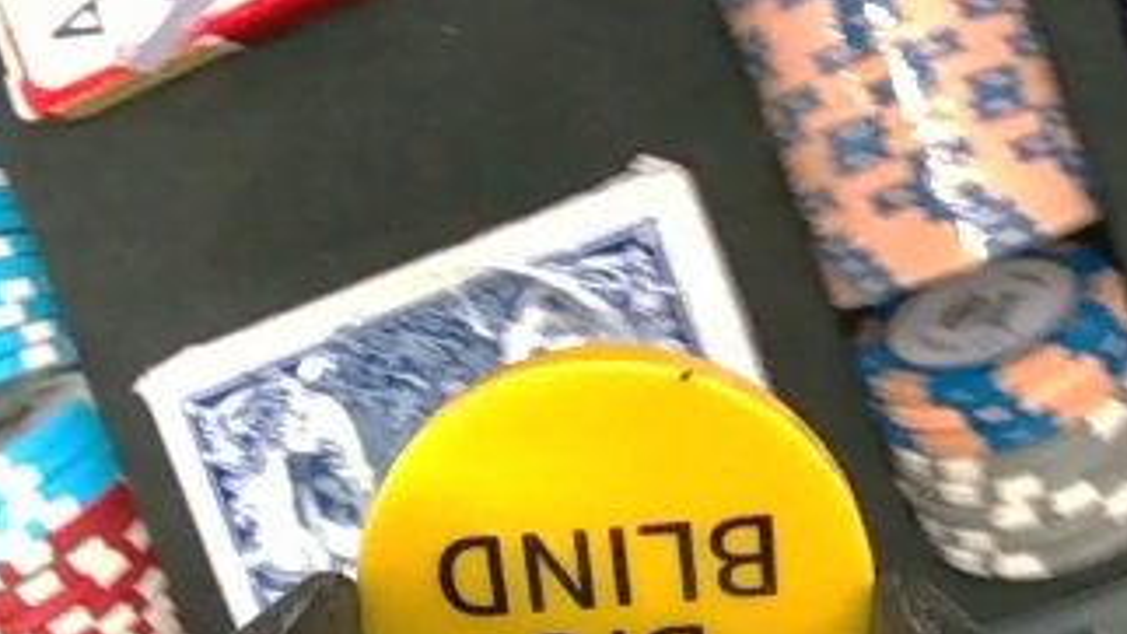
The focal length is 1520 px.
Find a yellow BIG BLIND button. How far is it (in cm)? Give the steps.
Pixel: (614, 572)
Opposite edges: (362, 586), (869, 586)
Span in pixels = 869 - 362 = 507 px
True span ≈ 4.8 cm
Depth = focal length × true span / span in pixels = 1520 × 4.8 / 507 = 14.4 cm
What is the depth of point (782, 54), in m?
0.21
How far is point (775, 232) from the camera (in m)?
0.22
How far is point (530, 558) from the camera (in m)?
0.14
